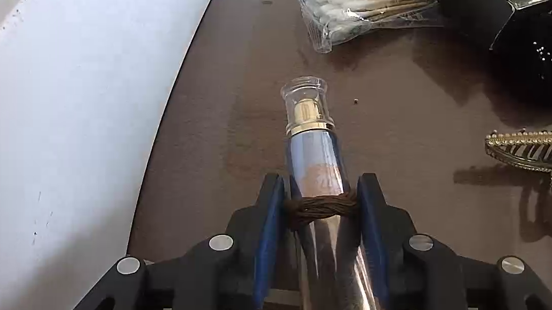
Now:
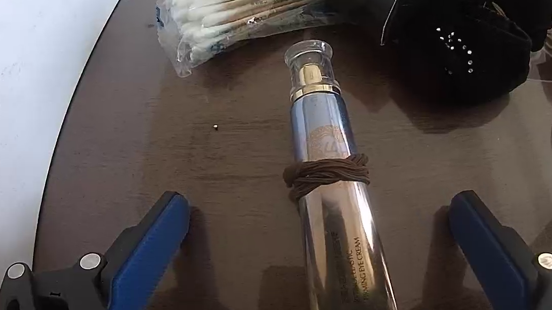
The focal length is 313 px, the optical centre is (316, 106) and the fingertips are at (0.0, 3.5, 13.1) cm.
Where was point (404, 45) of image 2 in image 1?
[505, 51]
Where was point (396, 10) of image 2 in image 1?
[507, 24]
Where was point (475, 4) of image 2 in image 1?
out of view
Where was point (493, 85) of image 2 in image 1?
out of view
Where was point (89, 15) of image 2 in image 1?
out of view
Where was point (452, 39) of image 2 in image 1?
[543, 52]
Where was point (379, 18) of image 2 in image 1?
[490, 28]
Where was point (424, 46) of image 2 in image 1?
[523, 54]
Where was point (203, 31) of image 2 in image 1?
[346, 14]
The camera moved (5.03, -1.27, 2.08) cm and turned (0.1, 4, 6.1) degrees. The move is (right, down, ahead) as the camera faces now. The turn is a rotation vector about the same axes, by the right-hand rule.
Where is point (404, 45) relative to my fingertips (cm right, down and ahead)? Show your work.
Match in image 1: (505, 51)
Lens distortion: too large to triangulate
Estimated depth ≈ 13.2 cm
Right of the camera ≈ 3.8 cm
Down from the camera ≈ -2.7 cm
From the fingertips = (right, down, depth) − fingertips = (3.8, -2.7, 13.2) − (0.0, 3.5, 13.1) = (3.8, -6.2, 0.1) cm
Is that point where the fingertips would close? no
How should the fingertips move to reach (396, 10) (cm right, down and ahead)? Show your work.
Match in image 1: (507, 24)
Lens distortion: too large to triangulate
Estimated depth ≈ 12.1 cm
Right of the camera ≈ 3.3 cm
Down from the camera ≈ -3.9 cm
From the fingertips = (right, down, depth) − fingertips = (3.3, -3.9, 12.1) − (0.0, 3.5, 13.1) = (3.3, -7.4, -1.0) cm
Is that point where the fingertips would close? no
